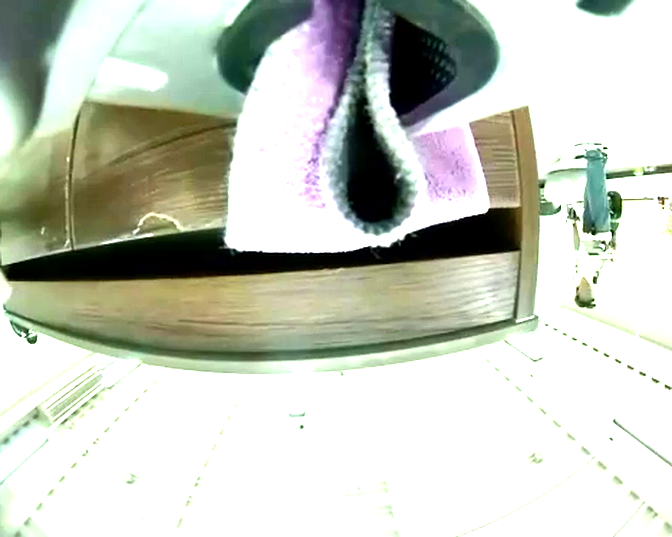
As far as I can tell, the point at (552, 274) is 3.20 m from the camera.
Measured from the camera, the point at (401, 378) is 3.02 m away.
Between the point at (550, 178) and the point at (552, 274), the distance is 2.21 m.
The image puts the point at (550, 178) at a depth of 2.18 m.
